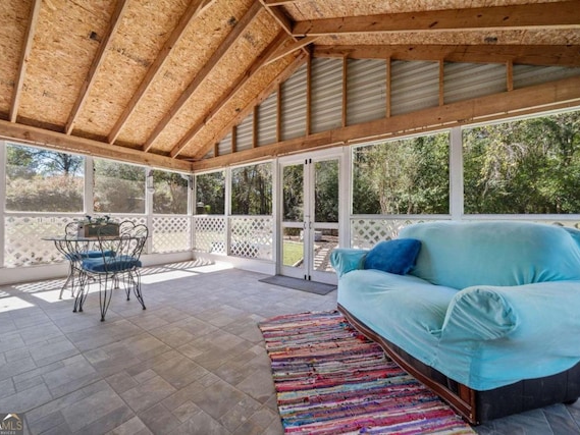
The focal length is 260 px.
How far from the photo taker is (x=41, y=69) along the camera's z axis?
136 inches

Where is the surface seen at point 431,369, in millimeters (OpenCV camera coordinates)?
(808, 869, 1524)

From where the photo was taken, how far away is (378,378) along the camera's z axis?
1731 millimetres

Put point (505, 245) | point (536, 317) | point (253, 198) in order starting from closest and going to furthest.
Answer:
point (536, 317) < point (505, 245) < point (253, 198)

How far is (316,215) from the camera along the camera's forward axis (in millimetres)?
4559

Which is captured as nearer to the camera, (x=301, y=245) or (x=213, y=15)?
(x=213, y=15)

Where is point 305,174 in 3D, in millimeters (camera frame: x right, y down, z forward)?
(262, -769, 4698)

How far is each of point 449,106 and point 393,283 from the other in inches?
104

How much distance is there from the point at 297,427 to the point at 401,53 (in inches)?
171

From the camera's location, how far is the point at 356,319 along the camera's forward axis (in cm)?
235

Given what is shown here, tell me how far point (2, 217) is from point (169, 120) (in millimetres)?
2996

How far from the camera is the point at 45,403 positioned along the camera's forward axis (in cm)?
143

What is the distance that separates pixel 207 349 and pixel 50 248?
14.3ft

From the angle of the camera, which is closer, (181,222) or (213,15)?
(213,15)

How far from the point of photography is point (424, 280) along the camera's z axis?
88.9 inches

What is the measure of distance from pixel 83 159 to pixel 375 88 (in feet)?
17.6

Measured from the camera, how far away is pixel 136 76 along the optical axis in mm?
3978

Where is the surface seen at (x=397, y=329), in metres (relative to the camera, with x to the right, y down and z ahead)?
(0.67, 0.71, 1.68)

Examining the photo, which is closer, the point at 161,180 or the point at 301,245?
the point at 301,245

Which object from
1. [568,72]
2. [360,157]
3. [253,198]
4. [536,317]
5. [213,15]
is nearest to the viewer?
[536,317]

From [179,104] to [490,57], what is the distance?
178 inches

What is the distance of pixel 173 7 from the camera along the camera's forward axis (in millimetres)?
3226

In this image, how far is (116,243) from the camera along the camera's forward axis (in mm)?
5631
